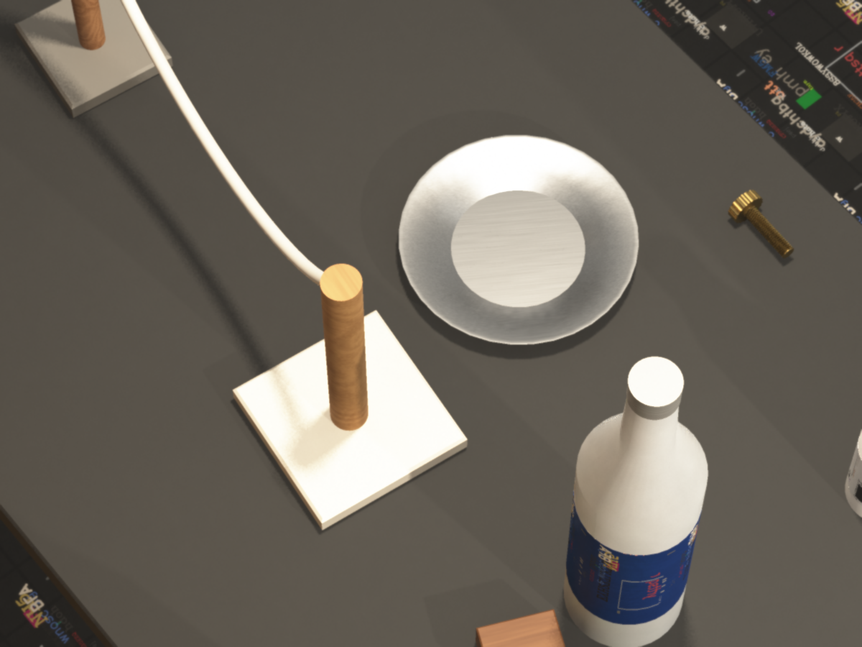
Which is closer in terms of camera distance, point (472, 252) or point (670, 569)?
point (670, 569)

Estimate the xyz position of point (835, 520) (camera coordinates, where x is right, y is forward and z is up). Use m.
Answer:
(0.260, 1.829, -0.127)

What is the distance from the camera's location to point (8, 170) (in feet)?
6.401

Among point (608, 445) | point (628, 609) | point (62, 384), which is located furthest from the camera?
point (62, 384)

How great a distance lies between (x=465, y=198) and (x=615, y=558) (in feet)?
1.170

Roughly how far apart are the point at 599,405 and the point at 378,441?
0.149 meters

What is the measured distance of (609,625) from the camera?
1.760 metres

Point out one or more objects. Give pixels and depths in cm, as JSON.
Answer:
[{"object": "plate", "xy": [518, 239], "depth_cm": 192.1}]

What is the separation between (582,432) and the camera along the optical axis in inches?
73.17

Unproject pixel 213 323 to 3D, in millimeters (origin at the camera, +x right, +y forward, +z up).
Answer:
(-145, 1896, 0)

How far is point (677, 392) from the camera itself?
1.537m

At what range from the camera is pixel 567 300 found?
6.214ft

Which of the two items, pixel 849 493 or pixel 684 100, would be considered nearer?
pixel 849 493

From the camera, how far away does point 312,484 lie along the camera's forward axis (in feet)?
5.987

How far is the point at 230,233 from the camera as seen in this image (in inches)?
75.90

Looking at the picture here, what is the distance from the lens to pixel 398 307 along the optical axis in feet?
6.238

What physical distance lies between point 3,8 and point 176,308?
274 millimetres

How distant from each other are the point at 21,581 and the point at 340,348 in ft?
3.367
